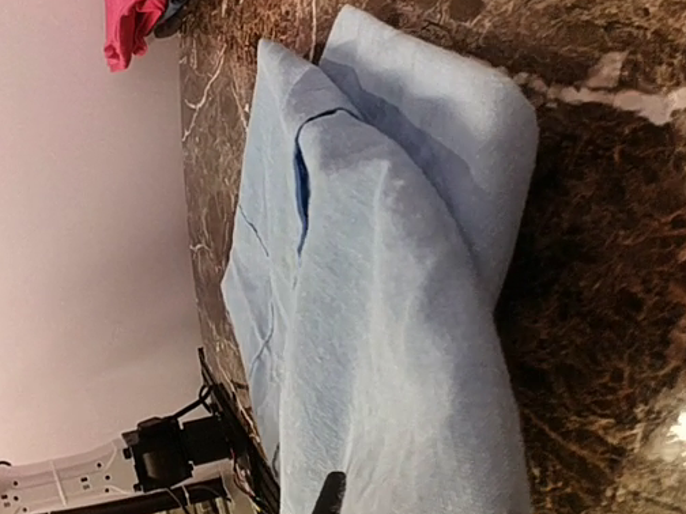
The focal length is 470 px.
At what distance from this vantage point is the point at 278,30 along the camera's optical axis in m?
0.275

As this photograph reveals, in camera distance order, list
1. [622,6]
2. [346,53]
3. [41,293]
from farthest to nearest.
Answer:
[41,293] → [346,53] → [622,6]

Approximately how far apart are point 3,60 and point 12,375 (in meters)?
0.501

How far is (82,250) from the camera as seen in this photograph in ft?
2.132

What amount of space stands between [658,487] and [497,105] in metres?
0.109

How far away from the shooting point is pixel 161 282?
0.717 meters

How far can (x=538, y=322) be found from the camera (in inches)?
5.14

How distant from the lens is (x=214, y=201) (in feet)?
1.607

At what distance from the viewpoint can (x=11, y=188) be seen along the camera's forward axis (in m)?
0.582

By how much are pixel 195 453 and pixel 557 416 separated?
0.537m

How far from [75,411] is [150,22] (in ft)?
2.035

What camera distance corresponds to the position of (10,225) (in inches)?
23.17

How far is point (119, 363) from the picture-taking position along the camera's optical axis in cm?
70.5

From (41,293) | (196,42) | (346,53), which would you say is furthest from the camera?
(41,293)

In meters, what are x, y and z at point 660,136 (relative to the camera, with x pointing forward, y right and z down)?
(0.087, 0.073, -0.028)

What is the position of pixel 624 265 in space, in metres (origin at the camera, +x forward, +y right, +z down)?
(0.102, 0.070, 0.002)

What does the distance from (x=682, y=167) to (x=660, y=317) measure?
36mm

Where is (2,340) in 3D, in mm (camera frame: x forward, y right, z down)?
(604, -548, 135)

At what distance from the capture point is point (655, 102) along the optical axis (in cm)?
8.7

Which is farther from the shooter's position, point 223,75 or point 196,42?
point 196,42

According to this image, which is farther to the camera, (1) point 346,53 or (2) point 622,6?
(1) point 346,53

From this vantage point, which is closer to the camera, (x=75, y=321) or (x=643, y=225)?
(x=643, y=225)

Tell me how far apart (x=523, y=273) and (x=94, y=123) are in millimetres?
690
